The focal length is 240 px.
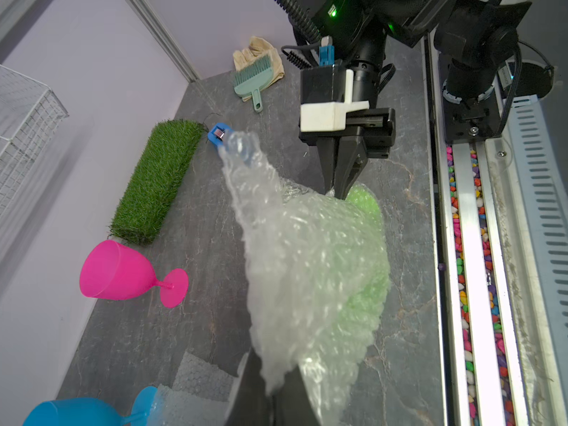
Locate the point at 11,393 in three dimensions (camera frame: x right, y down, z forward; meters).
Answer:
(-0.559, 0.346, 0.446)

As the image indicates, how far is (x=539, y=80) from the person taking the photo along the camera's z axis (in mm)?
394

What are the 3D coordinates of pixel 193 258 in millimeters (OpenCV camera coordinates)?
(-197, 92, 503)

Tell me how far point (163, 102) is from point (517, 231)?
0.90 m

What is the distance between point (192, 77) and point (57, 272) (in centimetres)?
69.5

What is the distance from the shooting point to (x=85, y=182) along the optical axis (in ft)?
1.86

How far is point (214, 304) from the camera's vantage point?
1.445 feet

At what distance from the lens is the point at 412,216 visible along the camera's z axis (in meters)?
0.38

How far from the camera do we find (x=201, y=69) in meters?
0.81

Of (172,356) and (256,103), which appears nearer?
(172,356)

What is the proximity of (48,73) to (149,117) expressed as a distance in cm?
24.9

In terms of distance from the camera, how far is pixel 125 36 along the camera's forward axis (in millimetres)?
654

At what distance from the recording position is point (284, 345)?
7.5 centimetres

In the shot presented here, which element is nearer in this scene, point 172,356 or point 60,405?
point 60,405

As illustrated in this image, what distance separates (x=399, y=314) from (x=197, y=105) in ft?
2.44

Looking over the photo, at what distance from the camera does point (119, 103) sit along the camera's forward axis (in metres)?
0.64

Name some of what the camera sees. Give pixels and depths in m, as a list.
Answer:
- blue goblet (85, 411): 0.301 m

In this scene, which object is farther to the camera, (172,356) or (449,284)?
(172,356)
